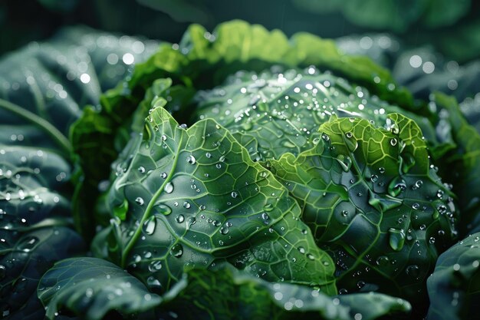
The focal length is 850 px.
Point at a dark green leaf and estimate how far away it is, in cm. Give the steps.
Pixel: (373, 204)
Edges: (325, 124), (423, 307)
Size in pixels = √((423 - 325)² + (307 - 124)²) = 208 px
Actual size ≈ 11.0 cm
Distance = focal length · actual size / size in pixels = 850 · 11.0 / 208 = 45.0 cm
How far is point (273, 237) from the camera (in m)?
0.436
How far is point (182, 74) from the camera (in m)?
0.540
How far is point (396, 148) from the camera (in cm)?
45.7
